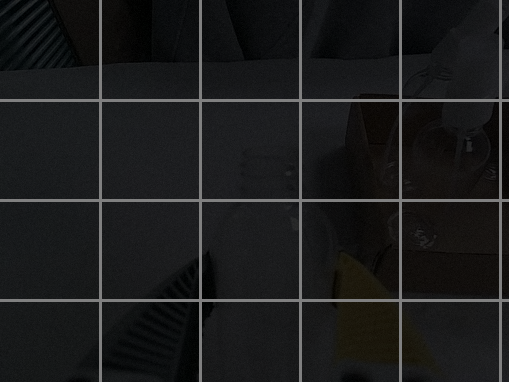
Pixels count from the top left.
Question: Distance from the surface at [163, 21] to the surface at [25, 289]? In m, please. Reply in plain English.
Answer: Straight-line distance, the surface at [25, 289] to the surface at [163, 21]: 0.331 m.

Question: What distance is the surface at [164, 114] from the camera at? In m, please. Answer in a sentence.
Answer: The depth at the surface at [164, 114] is 0.372 m.

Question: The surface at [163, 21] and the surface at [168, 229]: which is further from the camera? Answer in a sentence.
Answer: In this photo, of the surface at [163, 21] and the surface at [168, 229], the more distant one is the surface at [163, 21].

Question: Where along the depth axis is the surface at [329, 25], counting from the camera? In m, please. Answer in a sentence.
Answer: The surface at [329, 25] has a depth from the camera of 0.421 m.

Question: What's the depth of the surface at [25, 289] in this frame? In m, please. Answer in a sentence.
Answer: The range from the camera to the surface at [25, 289] is 0.245 m.

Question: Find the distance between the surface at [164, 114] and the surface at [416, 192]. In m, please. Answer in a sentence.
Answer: The actual distance between the surface at [164, 114] and the surface at [416, 192] is close to 0.251 m.

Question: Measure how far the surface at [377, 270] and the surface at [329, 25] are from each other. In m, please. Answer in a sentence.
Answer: The segment joining the surface at [377, 270] and the surface at [329, 25] has a length of 0.313 m.

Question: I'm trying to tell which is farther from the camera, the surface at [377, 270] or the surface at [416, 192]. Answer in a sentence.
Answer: Between the surface at [377, 270] and the surface at [416, 192], the more distant from the lens is the surface at [416, 192].

